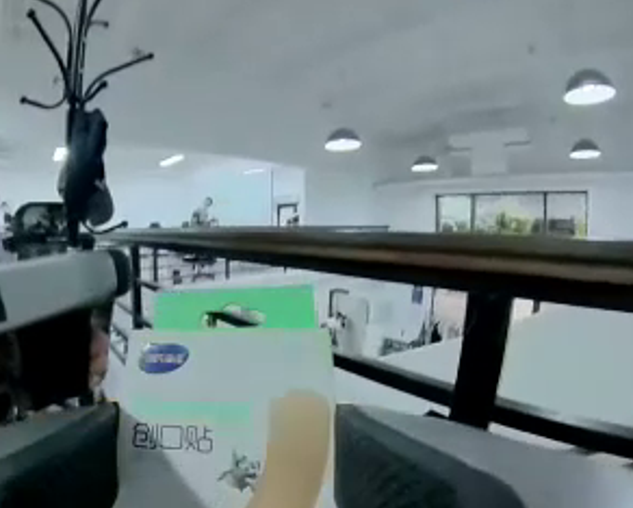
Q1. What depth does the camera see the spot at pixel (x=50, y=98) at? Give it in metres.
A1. approx. 4.208 metres

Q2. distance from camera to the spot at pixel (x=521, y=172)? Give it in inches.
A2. approx. 267.5 inches

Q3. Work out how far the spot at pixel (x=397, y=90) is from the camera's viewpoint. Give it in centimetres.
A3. approx. 577.3 centimetres

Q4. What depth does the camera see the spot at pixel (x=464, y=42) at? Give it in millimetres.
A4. approx. 4391 millimetres

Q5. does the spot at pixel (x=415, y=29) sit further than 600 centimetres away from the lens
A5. no

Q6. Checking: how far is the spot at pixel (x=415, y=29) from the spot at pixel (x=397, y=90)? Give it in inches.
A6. approx. 63.7 inches

